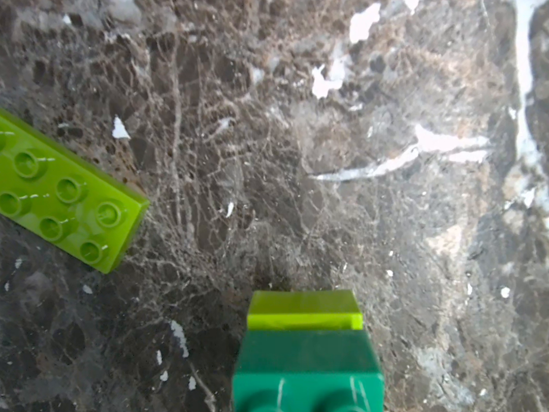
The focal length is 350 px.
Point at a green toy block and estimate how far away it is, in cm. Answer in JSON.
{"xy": [17, 169], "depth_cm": 12.5}
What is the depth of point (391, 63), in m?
0.132
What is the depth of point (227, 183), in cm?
14.2
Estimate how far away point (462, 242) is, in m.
0.150
